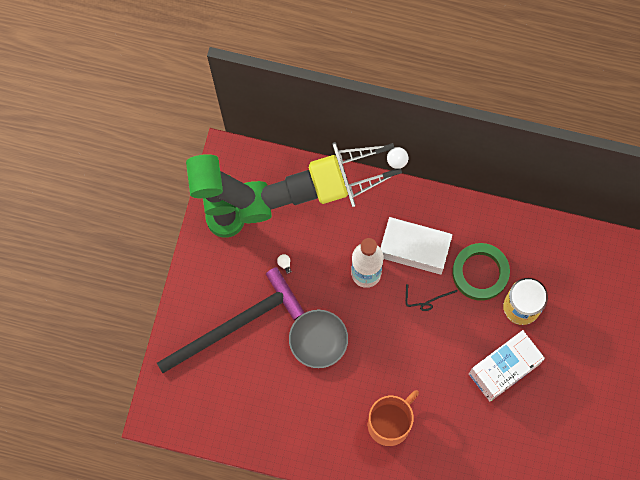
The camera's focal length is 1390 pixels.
(1) What distance separates the box at (415, 245) from the camera? I need it in feet.
Solution: 9.0
(2) What distance is the spot at (222, 346) from the camera at? I need it in feet.
Solution: 9.0
(3) Depth estimate for the can at (525, 301), please. I need it in feet.
Solution: 8.7
